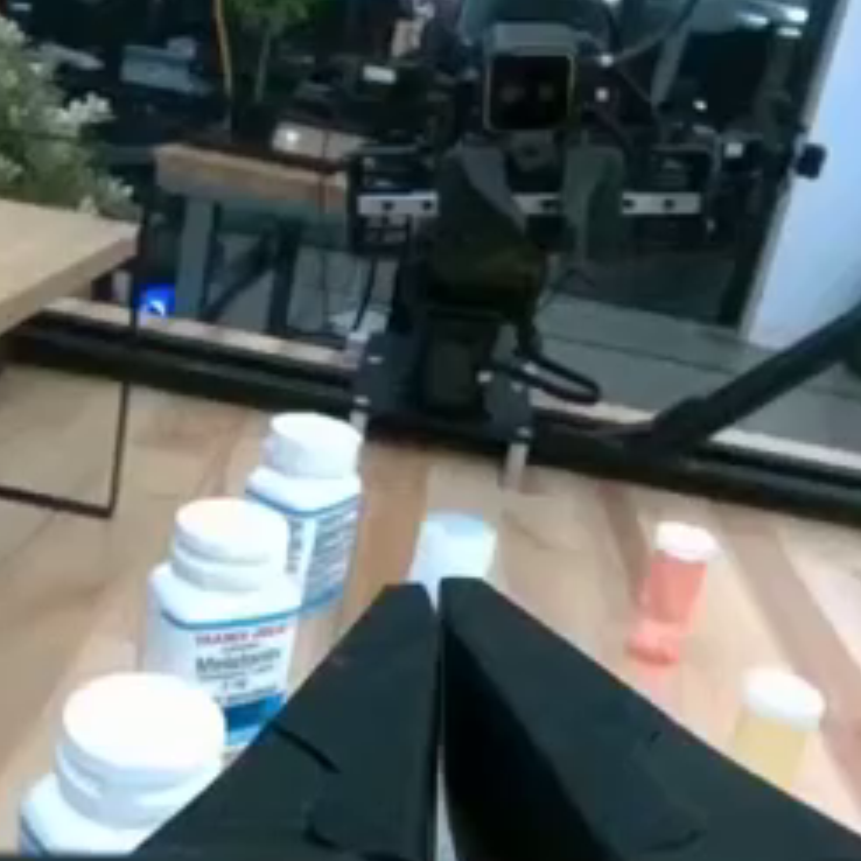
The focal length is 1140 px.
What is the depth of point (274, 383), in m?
0.787
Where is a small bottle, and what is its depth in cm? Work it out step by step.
Pixel: (225, 593)
Endpoints: (150, 612), (292, 631)
Apparent span = √((292 − 150)² + (631 − 612)²) = 143 px
True span ≈ 5.0 cm
Depth = focal length × true span ÷ apparent span = 1140 × 5.0 ÷ 143 = 39.9 cm
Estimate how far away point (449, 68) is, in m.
0.596
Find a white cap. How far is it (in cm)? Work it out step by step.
Pixel: (309, 446)
Endpoints: (269, 438), (358, 453)
Apparent span = √((358 − 269)² + (453 − 438)²) = 90 px
True span ≈ 3.9 cm
Depth = focal length × true span ÷ apparent span = 1140 × 3.9 ÷ 90 = 49.4 cm
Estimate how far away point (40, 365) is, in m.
0.783
